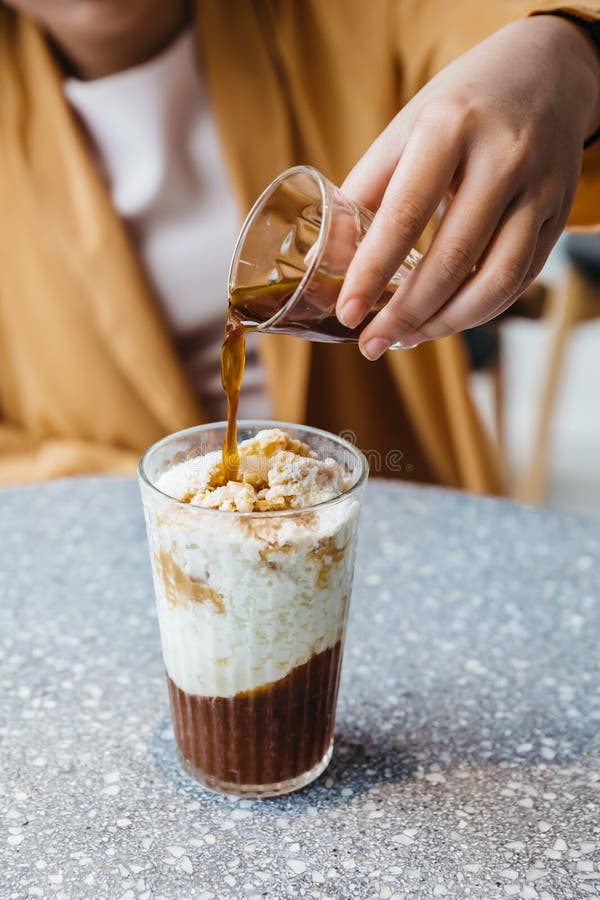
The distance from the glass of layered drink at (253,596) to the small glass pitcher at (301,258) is 4.8 inches.
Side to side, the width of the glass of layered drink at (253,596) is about 2.8 inches.
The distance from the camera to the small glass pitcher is 19.8 inches.
